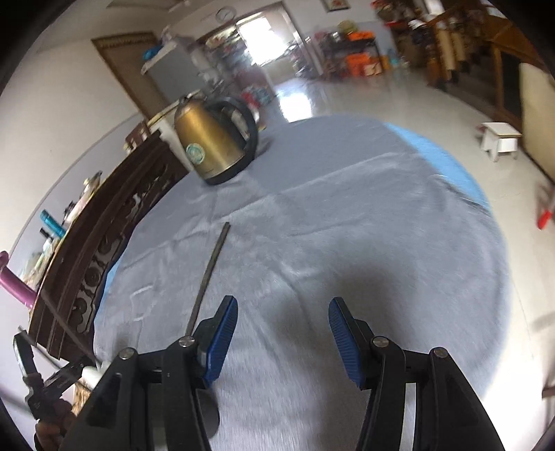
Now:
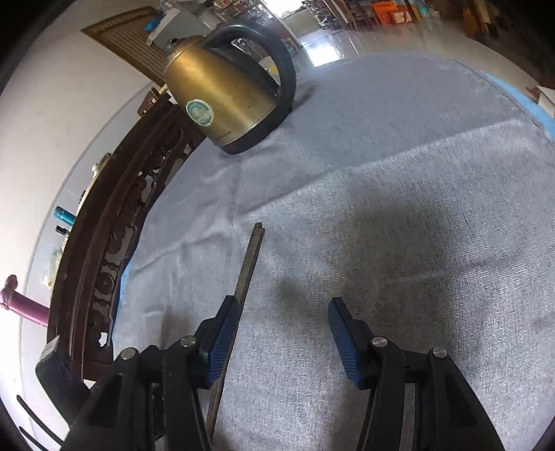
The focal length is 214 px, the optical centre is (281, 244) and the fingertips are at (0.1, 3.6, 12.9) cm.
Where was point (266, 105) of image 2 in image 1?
[238, 155]
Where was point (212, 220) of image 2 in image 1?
[196, 224]
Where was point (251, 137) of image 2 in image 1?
[225, 175]
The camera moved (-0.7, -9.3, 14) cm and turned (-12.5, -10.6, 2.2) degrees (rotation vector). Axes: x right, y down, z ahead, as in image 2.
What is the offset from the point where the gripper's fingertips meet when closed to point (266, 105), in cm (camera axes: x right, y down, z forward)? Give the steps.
In image 1: (238, 155)
Lens distortion: too large to triangulate
Estimated depth ≈ 25.5 cm
Right of the camera ≈ -2.0 cm
Down from the camera ≈ -19.5 cm
From the fingertips = (right, down, depth) - fingertips = (-2.0, -19.5, 25.5) - (0.1, 3.6, 12.9) = (-2.1, -23.1, 12.6) cm
Would closing now pinch that exact spot? no
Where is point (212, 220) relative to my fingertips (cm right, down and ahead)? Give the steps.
In image 1: (196, 224)
Lens distortion: small
Without the rotation = (196, 224) rotated by (12.5, 10.6, -2.2) degrees = (235, 180)
Shift in y = 180 - 220 = -40 px
Pixels from centre = 180 - 244 = -64 px
Depth = (focal length × move down - pixels from centre × move ahead) / shift = (214 × (-9.3) - (-64) × 14) / (-40) = (-1990.2 - (-896)) / (-40) = -1094.2 / (-40) = 27.4 cm
Right of the camera ≈ -9.2 cm
Down from the camera ≈ -3.1 cm
From the fingertips = (right, down, depth) - fingertips = (-9.2, -3.1, 27.4) - (0.1, 3.6, 12.9) = (-9.3, -6.7, 14.5) cm
Would closing now pinch that exact spot? no
